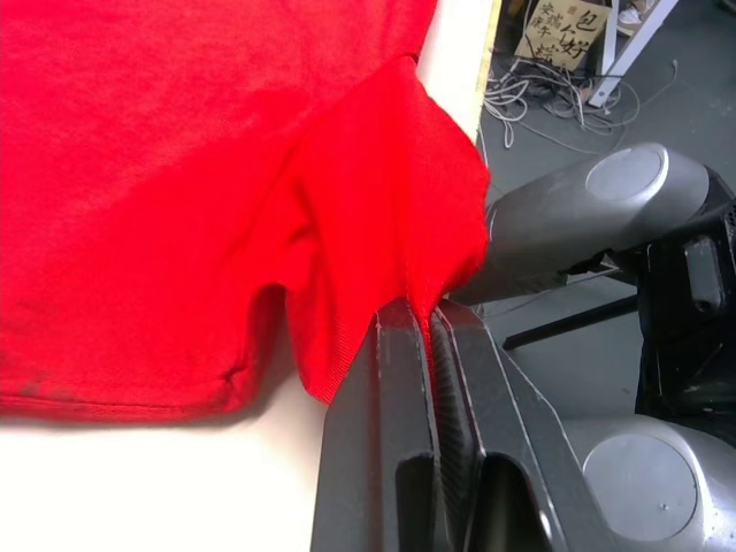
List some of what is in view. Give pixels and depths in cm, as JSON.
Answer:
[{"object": "cloth", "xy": [391, 196], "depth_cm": 11.2}]

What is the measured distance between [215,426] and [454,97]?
18.2cm

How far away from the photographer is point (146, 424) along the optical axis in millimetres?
125

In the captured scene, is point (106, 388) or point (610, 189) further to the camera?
point (610, 189)

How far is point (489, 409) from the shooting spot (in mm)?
61

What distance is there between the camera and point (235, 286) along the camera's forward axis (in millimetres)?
143

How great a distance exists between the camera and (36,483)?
0.114 metres

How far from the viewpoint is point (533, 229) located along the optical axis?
36.5 centimetres

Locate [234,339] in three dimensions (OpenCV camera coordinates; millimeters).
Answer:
(-38, 19, 132)

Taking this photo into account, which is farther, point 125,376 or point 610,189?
point 610,189

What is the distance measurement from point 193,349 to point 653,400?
10.88 inches

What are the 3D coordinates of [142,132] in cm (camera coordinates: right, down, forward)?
(-8.3, -5.3, 16.7)

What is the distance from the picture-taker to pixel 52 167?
0.153 metres

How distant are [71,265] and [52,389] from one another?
0.039 m

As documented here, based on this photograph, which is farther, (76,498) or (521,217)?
(521,217)

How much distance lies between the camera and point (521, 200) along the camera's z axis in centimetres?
37.8

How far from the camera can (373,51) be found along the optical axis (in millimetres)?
203

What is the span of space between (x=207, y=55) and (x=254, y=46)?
0.81 inches
